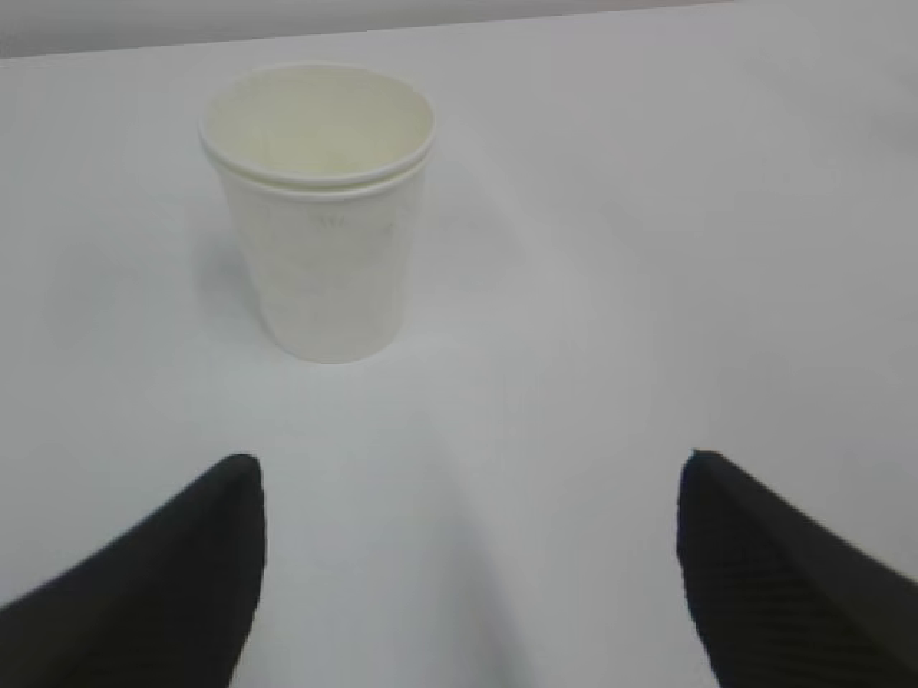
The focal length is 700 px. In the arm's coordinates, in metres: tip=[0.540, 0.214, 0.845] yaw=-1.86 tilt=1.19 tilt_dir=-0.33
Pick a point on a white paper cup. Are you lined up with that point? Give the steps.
White paper cup: pixel (323, 217)
Where the gripper would land if lowered straight down: below the image
Offset right in the image ≈ -0.041 m
Offset up in the image ≈ 0.102 m
Image right, in the arm's axes = (cos(yaw), sin(yaw)) = (cos(-1.86), sin(-1.86)) = (-0.285, -0.958)
Image up, in the arm's axes = (-sin(yaw), cos(yaw)) = (0.958, -0.285)
Move = offset right × image right + offset up × image up = -0.041 × (-0.285, -0.958) + 0.102 × (0.958, -0.285) = (0.109, 0.010) m
Target = tip + move = (0.540, 0.214) + (0.109, 0.010) = (0.649, 0.224) m
Distance to move = √(0.109² + 0.010²) = 0.109 m
Lined up (within 0.02 m)? 0.109 ≥ 0.02, so no
